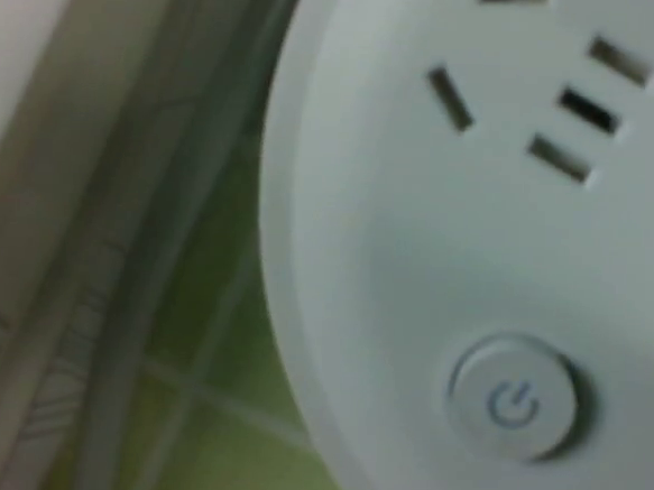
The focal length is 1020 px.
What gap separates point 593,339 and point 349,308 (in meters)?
0.030

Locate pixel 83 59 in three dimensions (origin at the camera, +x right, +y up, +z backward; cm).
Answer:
(-2.7, 2.1, -12.3)

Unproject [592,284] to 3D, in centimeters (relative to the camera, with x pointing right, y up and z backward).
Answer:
(3.1, -0.5, -11.7)

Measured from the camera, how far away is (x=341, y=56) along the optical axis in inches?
4.66

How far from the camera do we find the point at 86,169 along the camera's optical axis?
137 mm

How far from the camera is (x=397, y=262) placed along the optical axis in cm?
12.2

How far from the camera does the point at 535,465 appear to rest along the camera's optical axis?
0.407 ft

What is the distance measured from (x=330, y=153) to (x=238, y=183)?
37 millimetres

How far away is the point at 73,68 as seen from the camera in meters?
0.123

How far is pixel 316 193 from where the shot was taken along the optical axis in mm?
123

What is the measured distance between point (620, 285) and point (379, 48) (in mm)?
39

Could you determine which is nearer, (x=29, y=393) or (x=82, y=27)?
(x=82, y=27)

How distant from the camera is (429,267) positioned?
12.1 centimetres

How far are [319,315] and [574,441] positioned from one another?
35mm

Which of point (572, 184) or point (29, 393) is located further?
point (29, 393)

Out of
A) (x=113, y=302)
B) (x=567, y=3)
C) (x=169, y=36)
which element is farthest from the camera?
(x=113, y=302)

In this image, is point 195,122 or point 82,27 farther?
point 195,122

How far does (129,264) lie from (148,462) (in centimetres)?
3.4

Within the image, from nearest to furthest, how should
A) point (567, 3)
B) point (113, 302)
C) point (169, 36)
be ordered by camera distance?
point (567, 3), point (169, 36), point (113, 302)

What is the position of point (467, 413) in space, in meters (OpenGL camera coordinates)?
(0.017, -0.020, -0.122)

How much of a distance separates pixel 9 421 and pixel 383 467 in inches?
2.48

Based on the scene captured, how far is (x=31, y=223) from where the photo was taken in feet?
0.447

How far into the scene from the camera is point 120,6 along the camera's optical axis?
0.122 metres
